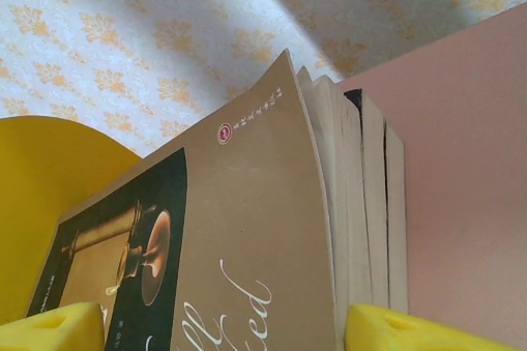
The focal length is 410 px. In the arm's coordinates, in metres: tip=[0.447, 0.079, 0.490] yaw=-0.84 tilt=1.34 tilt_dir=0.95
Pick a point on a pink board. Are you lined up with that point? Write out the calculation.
Pink board: pixel (478, 153)
Where the gripper would land if it went straight down: (268, 343)
Error right in the picture ≈ 0.063 m
Error up in the picture ≈ 0.066 m
Picture right, in the arm's axes = (cos(yaw), sin(yaw)) = (cos(-0.84), sin(-0.84)) = (0.667, -0.745)
Picture up, in the arm's axes = (-sin(yaw), cos(yaw)) = (0.745, 0.667)
Move = error right × picture right + error up × picture up = 0.063 × (0.667, -0.745) + 0.066 × (0.745, 0.667) = (0.091, -0.003) m
Goal = tip + move = (0.447, 0.079) + (0.091, -0.003) = (0.538, 0.076) m
Length of the move = √(0.091² + (-0.003)²) = 0.091 m
Lined up (within 0.02 m)? 0.091 ≥ 0.02, so no
